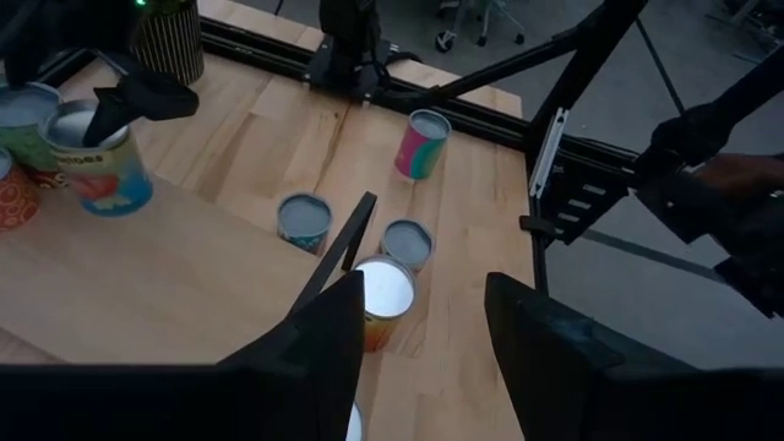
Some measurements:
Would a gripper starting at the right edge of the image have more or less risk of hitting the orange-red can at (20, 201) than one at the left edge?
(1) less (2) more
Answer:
(1)
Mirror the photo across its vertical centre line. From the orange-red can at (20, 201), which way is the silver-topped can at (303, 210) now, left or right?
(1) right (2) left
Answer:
(2)
